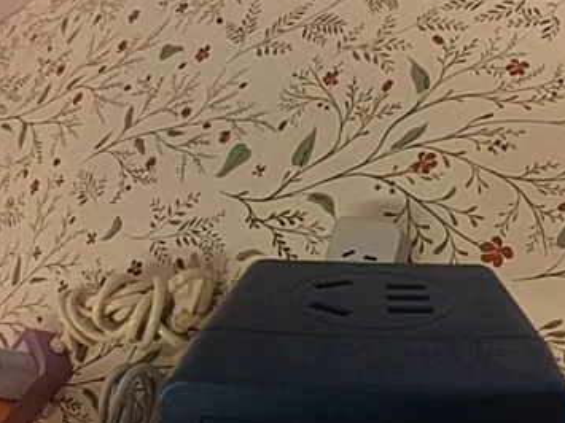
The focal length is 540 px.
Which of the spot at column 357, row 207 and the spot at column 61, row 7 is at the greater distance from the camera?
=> the spot at column 61, row 7
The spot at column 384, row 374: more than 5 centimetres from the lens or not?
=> yes
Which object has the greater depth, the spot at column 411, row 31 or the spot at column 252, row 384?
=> the spot at column 411, row 31
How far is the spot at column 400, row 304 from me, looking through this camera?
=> around 9.5 centimetres
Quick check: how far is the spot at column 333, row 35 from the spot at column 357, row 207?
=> around 14.8 centimetres
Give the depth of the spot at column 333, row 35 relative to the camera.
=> around 41.1 centimetres
